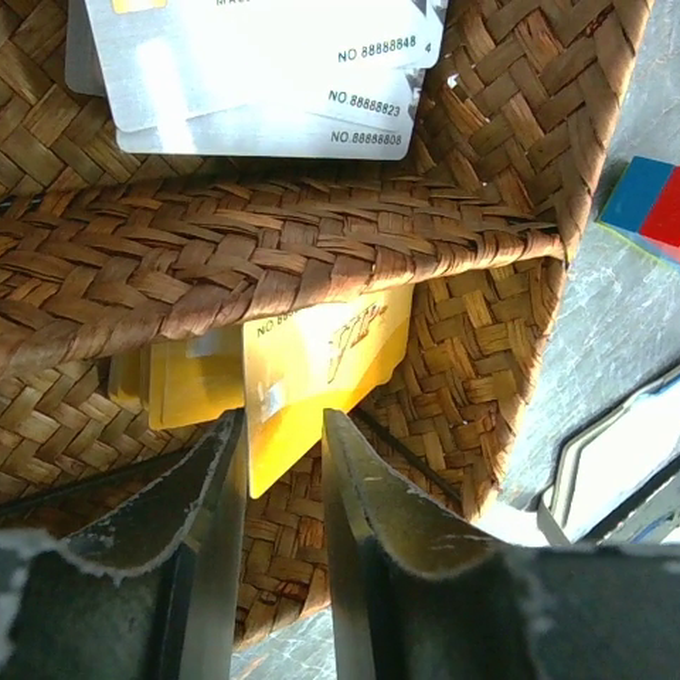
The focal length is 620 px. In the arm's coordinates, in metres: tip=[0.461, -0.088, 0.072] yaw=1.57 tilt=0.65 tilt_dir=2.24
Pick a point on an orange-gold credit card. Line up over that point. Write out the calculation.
Orange-gold credit card: at (325, 353)
Where the gripper would land: (262, 396)
Gap right in the image ≈ 0.023 m
Gap up in the image ≈ 0.003 m
Image right, in the arm's axes = (cos(yaw), sin(yaw)) = (cos(1.57), sin(1.57)) = (0.001, 1.000)
Image up, in the arm's axes = (-sin(yaw), cos(yaw)) = (-1.000, 0.001)
Move = gap right · image right + gap up · image up = 0.023 · (0.001, 1.000) + 0.003 · (-1.000, 0.001) = (-0.003, 0.023) m
New position = tip + move = (0.461, -0.088) + (-0.003, 0.023) = (0.458, -0.065) m
Distance to move = √((-0.003)² + 0.023²) = 0.023 m
Lined up already (within 0.02 m)? 0.023 ≥ 0.02, so no
